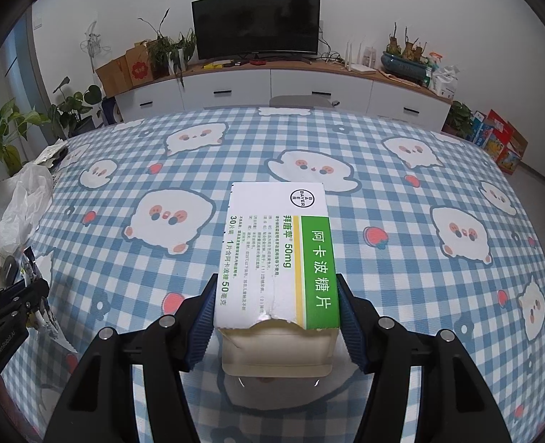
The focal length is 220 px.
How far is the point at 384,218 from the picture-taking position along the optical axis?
8.11 inches

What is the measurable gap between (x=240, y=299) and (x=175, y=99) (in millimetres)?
1465

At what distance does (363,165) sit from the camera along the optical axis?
258mm

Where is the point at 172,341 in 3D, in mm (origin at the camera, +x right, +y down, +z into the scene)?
(-36, 42, 64)

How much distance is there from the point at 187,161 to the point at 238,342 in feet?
0.802

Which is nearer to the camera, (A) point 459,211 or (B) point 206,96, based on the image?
(A) point 459,211

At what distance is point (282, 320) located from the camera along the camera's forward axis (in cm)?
9.3

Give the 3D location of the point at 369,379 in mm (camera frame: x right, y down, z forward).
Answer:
(69, 114, 118)

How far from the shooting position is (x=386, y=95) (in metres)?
0.994

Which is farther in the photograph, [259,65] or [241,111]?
[259,65]

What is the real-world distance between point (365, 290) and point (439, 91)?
143.3 cm

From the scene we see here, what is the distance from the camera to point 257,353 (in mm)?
93

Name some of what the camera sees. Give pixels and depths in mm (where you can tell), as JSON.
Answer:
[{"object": "white-and-green medicine box", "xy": [281, 256], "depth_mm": 112}, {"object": "dark screen", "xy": [256, 26]}]

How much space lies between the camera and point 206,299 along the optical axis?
0.089 meters

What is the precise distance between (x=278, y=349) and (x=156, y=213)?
19.3 centimetres

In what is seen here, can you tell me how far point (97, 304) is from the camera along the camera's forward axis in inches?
6.02

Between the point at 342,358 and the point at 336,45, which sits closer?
the point at 342,358

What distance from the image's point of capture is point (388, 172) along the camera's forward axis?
0.822 feet
